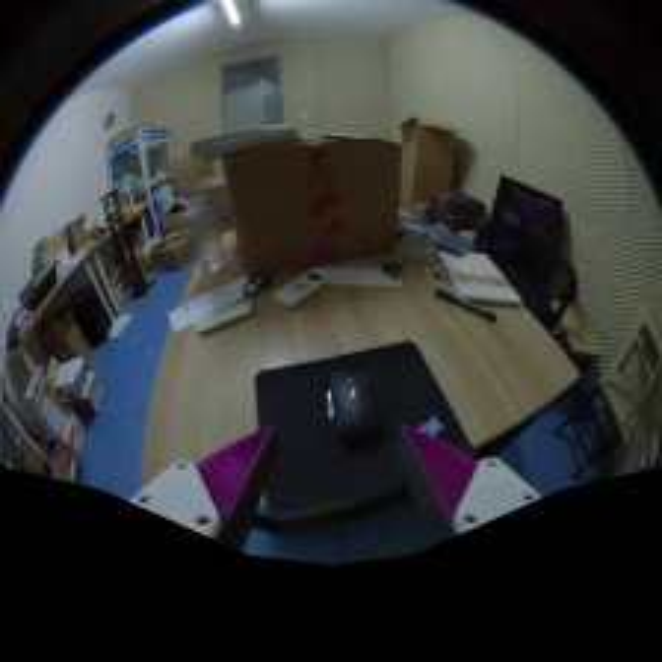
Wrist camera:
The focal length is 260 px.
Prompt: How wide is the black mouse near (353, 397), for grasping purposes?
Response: 5.7 cm.

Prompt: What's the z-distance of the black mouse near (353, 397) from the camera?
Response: 30.0 cm.

